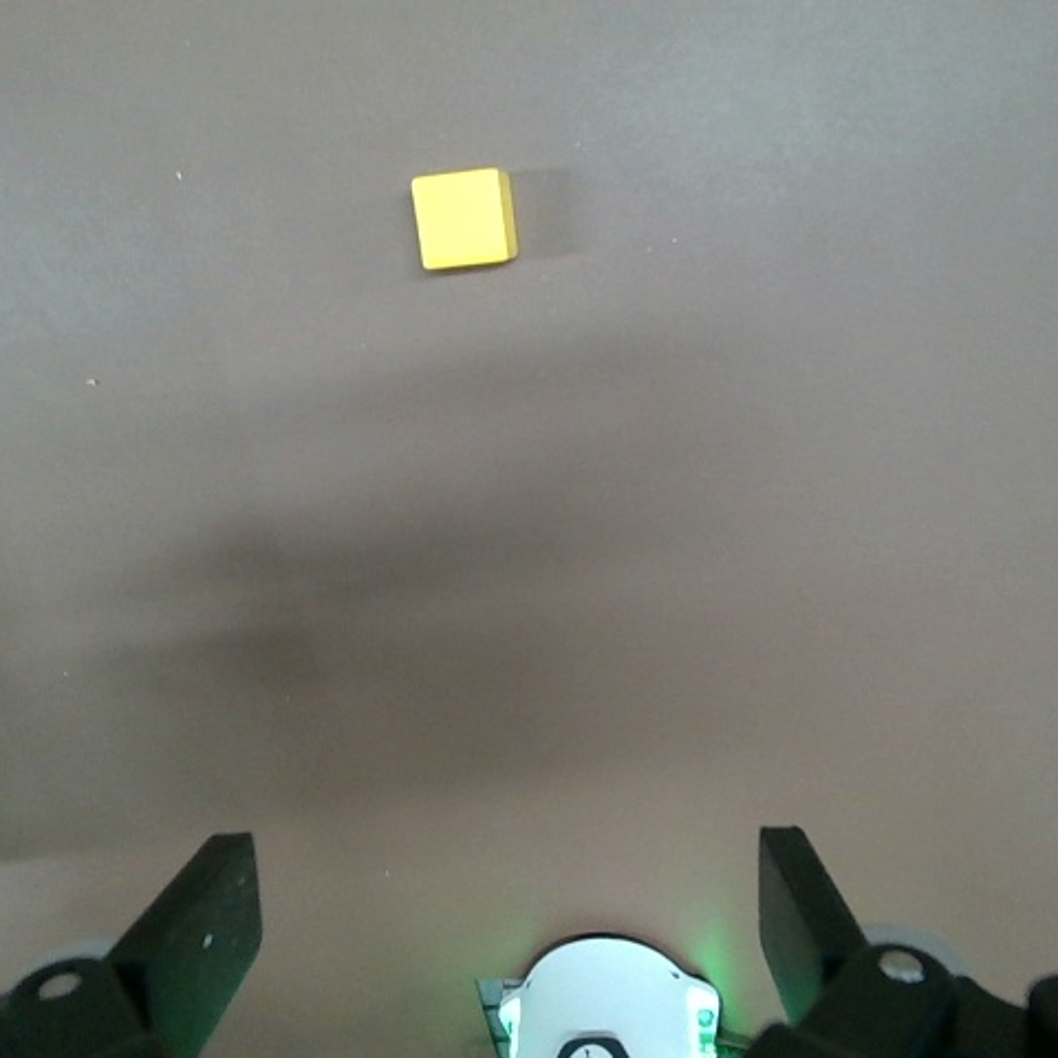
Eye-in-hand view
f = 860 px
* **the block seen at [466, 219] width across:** 5 cm
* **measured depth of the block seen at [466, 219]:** 48 cm
